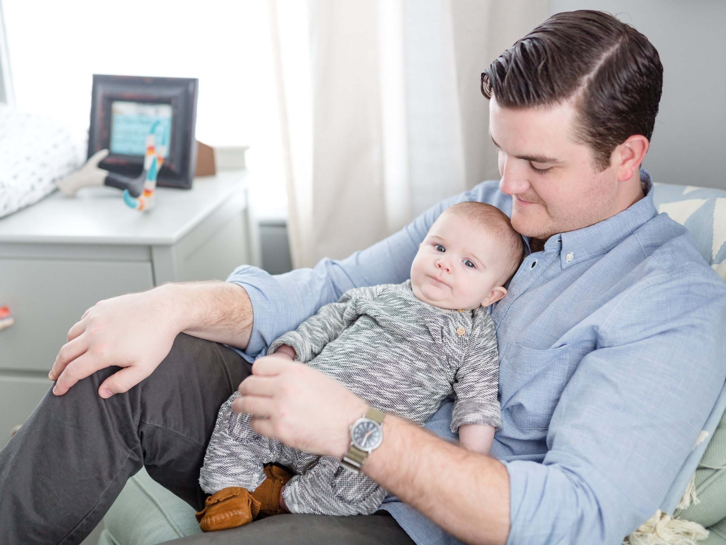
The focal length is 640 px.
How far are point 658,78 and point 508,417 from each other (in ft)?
1.99

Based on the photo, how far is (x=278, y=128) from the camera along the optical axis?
208cm

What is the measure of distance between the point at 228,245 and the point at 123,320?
0.86 metres

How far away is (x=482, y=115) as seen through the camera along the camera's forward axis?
1771 mm

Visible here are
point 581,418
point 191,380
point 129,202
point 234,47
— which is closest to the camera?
point 581,418

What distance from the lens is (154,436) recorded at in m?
1.03

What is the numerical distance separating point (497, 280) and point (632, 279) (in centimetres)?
24

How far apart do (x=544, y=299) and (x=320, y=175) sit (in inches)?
34.1

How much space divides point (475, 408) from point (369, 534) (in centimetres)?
26

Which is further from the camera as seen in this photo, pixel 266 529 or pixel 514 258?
pixel 514 258

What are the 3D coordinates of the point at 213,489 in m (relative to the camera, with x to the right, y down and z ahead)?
(-0.24, 0.35, 1.01)

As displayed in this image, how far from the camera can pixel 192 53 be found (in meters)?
2.02

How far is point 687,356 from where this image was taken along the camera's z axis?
2.95ft

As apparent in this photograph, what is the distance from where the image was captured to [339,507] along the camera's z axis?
0.99 meters

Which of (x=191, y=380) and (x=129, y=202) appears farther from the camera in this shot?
(x=129, y=202)

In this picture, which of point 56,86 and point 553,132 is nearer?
point 553,132

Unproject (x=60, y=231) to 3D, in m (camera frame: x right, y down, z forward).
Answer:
(-0.72, -0.10, 1.49)

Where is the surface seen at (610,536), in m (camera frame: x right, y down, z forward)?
(0.32, 0.34, 0.83)

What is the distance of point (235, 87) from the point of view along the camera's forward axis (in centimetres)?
205

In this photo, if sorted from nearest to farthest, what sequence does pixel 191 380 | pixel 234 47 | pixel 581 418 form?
1. pixel 581 418
2. pixel 191 380
3. pixel 234 47

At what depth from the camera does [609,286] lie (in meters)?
1.07

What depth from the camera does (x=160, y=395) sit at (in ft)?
3.39

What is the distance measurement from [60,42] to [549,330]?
185 centimetres
